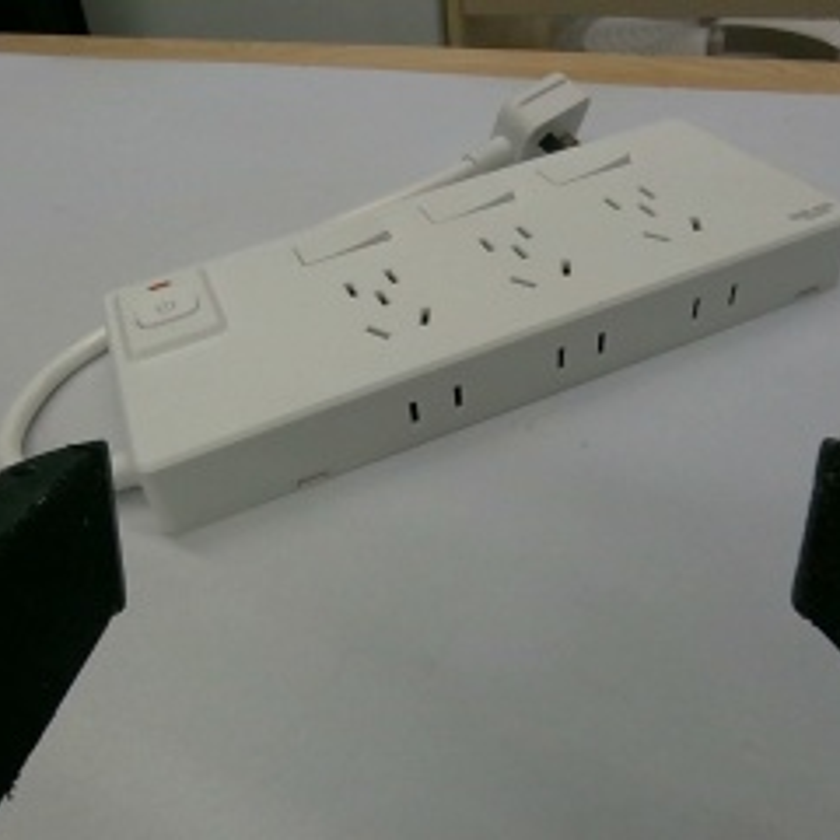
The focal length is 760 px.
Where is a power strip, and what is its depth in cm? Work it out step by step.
Location: (313, 351)
Endpoints: (129, 417), (813, 189)
Span in pixels = sqrt((813 - 129)^2 + (417 - 189)^2) = 721 px
Real span ≈ 20.8 cm
Depth = focal length * real span / span in pixels = 760 * 20.8 / 721 = 21.9 cm
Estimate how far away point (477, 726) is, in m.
0.148
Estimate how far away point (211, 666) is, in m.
0.165
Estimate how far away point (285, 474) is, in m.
0.194
